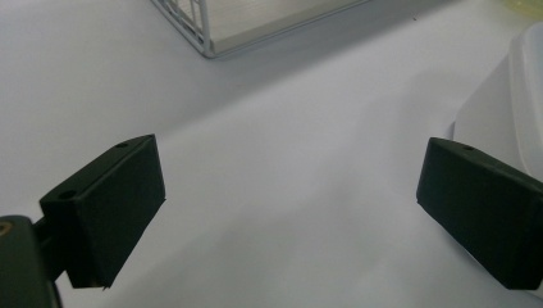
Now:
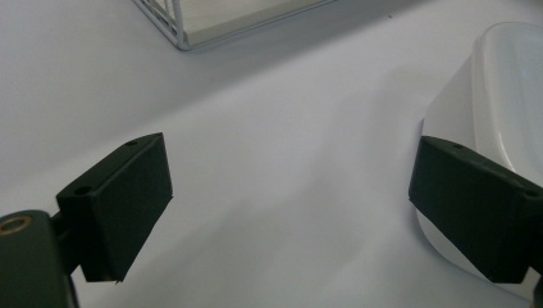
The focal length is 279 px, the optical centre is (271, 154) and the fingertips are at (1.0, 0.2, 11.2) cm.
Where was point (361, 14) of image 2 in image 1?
[386, 18]
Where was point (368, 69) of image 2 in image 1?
[394, 73]
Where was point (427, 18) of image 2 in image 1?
[455, 19]
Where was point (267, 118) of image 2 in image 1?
[289, 124]
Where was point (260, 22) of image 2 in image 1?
[284, 28]
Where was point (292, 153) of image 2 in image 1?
[313, 158]
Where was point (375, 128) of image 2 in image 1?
[402, 133]
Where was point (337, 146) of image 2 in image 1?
[360, 152]
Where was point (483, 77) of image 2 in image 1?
[523, 78]
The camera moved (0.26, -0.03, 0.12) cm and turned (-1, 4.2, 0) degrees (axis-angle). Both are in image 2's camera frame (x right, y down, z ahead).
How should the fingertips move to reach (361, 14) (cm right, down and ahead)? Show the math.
In image 1: (386, 18)
Lens distortion: small
With the camera's turn undone = (386, 18) rotated by (1, -4.2, 0) degrees = (364, 16)
Parallax in x = 364 − 361 = 3 px, too small to triangulate
Estimated depth ≈ 25.8 cm
Right of the camera = (x − centre x) × depth ÷ focal length = (361 − 271) × 25.8 ÷ 279 = 8.3 cm
Down from the camera = (y − centre y) × depth ÷ focal length = (14 − 154) × 25.8 ÷ 279 = -12.9 cm
From the fingertips = (right, down, depth) − fingertips = (8.3, -12.9, 25.8) − (1.0, 0.2, 11.2) = (7.3, -13.1, 14.6) cm
Is that point where the fingertips would close? no
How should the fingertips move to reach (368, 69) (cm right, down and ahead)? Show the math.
In image 1: (394, 73)
Lens distortion: small
With the camera's turn undone = (394, 73) rotated by (1, -4.2, 0) degrees = (371, 70)
Parallax in x = 371 − 368 = 3 px, too small to triangulate
Estimated depth ≈ 21.4 cm
Right of the camera = (x − centre x) × depth ÷ focal length = (368 − 271) × 21.4 ÷ 279 = 7.4 cm
Down from the camera = (y − centre y) × depth ÷ focal length = (69 − 154) × 21.4 ÷ 279 = -6.5 cm
From the fingertips = (right, down, depth) − fingertips = (7.4, -6.5, 21.4) − (1.0, 0.2, 11.2) = (6.4, -6.7, 10.2) cm
Is that point where the fingertips would close? no
